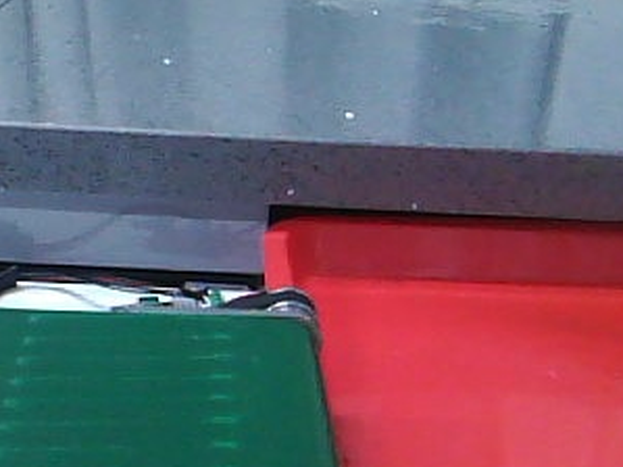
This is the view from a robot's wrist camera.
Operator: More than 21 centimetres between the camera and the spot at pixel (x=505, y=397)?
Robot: Yes
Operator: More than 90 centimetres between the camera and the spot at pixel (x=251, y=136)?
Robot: No
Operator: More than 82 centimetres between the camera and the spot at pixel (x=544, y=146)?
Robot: No
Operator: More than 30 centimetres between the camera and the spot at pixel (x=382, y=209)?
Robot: Yes
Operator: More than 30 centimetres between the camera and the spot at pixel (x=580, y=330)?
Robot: Yes
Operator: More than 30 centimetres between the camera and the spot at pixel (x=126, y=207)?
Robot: Yes
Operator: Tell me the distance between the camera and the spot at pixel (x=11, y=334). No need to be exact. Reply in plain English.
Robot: Looking through the camera, the spot at pixel (x=11, y=334) is about 38 centimetres away.
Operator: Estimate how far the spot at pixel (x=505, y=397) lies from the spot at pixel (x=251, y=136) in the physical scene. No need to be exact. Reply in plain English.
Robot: The segment joining the spot at pixel (x=251, y=136) and the spot at pixel (x=505, y=397) has a length of 19 centimetres.
